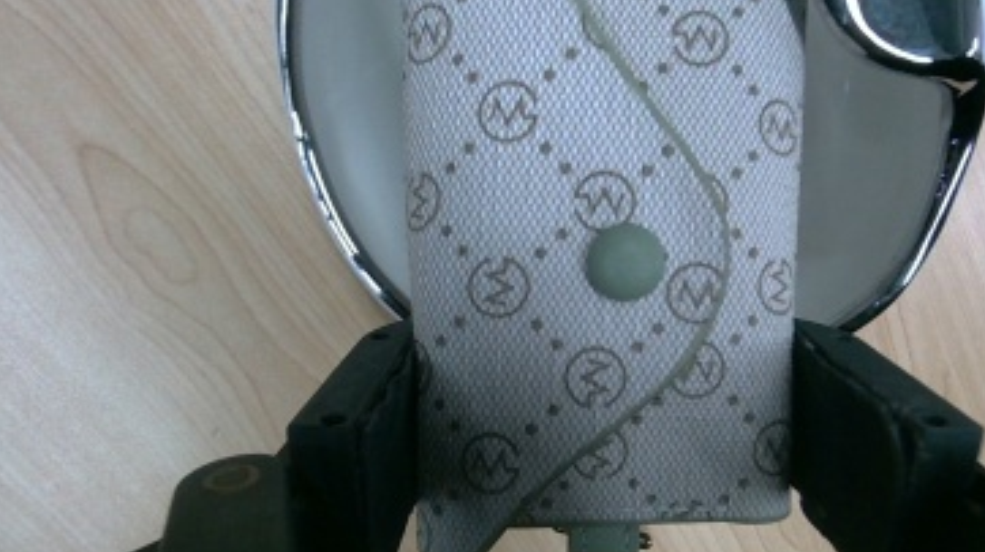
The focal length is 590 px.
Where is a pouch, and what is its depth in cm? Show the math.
Location: (597, 267)
Edges: (412, 282), (793, 282)
Span in pixels = 793 - 412 = 381 px
Real span ~ 5.5 cm
Distance from the camera = focal length * real span / span in pixels = 590 * 5.5 / 381 = 8.5 cm
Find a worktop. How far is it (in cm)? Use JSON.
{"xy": [112, 267], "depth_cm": 17.1}
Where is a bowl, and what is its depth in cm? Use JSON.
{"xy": [850, 199], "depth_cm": 12.7}
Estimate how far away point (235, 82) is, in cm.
16.9
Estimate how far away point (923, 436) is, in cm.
6.5
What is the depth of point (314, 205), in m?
0.181
